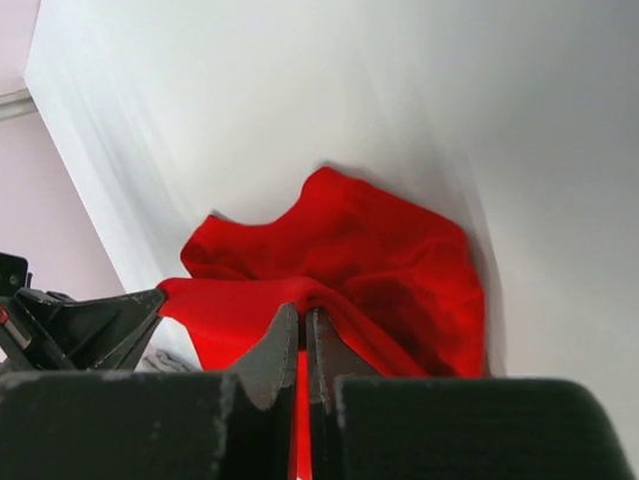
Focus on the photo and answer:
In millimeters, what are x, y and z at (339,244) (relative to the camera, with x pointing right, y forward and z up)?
(11, 242, -2)

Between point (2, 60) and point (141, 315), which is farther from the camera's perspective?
point (2, 60)

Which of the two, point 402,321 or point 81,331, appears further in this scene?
point 81,331

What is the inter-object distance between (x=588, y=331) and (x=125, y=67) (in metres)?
0.353

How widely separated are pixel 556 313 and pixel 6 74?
2.353ft

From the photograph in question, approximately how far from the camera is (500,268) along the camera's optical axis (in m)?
0.172

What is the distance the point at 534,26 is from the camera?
0.130m

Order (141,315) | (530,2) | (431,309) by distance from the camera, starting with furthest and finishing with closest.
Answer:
(141,315)
(431,309)
(530,2)

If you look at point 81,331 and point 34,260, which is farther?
point 34,260

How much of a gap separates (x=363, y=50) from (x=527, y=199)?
8.3 cm

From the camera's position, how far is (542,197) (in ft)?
0.487

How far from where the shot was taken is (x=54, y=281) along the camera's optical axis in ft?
2.387

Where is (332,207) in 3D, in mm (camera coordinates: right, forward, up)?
(7, 228, 16)

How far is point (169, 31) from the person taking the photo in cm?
28.0

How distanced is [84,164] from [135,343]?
33.7 centimetres

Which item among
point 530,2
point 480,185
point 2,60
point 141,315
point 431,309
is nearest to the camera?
point 530,2

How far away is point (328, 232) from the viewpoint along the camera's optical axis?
9.66 inches

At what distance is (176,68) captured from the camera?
29.3 centimetres

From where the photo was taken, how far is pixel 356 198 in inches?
8.33

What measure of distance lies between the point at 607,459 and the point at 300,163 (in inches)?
8.27

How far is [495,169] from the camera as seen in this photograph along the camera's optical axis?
157mm

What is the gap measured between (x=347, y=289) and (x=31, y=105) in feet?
2.273

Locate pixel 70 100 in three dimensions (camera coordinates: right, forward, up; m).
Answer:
(-0.281, 0.506, 0.158)
